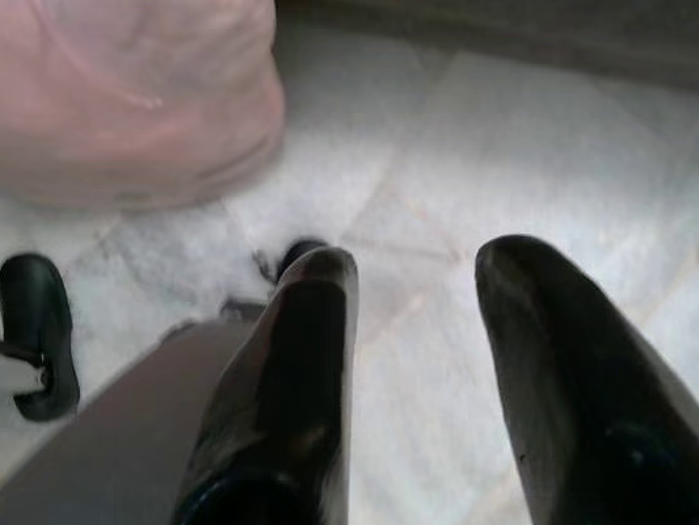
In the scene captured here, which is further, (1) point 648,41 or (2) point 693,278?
(2) point 693,278

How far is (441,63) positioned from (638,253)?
0.354 metres

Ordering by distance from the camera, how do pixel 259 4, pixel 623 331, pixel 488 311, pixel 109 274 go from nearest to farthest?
pixel 623 331 < pixel 488 311 < pixel 259 4 < pixel 109 274

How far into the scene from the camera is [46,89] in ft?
1.050

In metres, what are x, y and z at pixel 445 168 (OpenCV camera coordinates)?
(0.118, -0.117, 0.655)

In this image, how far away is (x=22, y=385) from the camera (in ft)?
1.830

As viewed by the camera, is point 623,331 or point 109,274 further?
point 109,274

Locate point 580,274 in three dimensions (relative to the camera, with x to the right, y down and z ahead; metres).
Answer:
(0.035, 0.002, 0.080)

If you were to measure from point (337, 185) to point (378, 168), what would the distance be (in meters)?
0.054

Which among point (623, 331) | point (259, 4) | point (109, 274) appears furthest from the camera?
point (109, 274)

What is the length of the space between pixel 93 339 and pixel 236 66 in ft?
1.431

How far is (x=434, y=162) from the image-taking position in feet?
2.139

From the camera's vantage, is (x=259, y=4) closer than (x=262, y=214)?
Yes

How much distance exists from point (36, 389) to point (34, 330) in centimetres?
6.6

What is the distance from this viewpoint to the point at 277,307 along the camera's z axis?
86 mm

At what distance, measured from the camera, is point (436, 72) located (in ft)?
2.100

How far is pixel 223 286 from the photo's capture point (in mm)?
638

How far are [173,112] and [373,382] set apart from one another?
43.4 centimetres

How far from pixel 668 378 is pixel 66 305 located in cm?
66.4

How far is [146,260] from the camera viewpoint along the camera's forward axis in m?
0.623

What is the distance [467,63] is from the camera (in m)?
0.645

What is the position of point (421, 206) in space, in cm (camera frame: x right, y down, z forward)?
(8.9, -7.0, 65.5)

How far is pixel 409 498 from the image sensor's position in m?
0.682
